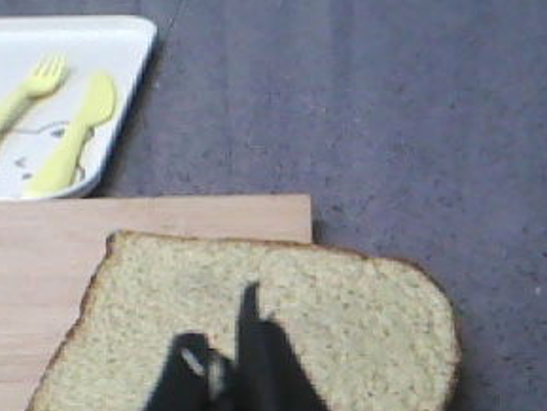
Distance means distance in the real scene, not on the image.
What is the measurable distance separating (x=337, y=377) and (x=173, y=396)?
23.3cm

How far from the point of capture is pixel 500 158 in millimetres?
509

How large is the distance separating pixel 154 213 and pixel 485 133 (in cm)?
20.3

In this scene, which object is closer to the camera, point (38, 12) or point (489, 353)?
point (489, 353)

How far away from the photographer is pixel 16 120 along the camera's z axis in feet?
1.829

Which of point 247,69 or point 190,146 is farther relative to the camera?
point 247,69

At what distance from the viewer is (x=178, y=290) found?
368 millimetres

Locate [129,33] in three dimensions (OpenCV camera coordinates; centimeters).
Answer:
(-10.4, -12.5, 66.5)

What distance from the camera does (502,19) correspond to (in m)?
0.682

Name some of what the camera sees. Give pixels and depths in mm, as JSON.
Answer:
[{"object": "bread", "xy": [345, 345], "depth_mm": 337}]

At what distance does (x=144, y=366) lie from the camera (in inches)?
13.03

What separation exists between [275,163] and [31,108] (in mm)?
167

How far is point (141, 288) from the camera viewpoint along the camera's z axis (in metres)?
0.369

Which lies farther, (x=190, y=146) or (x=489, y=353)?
(x=190, y=146)

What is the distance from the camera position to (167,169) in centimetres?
51.1

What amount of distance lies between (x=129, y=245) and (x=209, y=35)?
31.9 cm

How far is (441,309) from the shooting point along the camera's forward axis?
353mm

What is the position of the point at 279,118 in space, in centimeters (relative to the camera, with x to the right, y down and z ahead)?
(0.3, -5.2, 55.9)
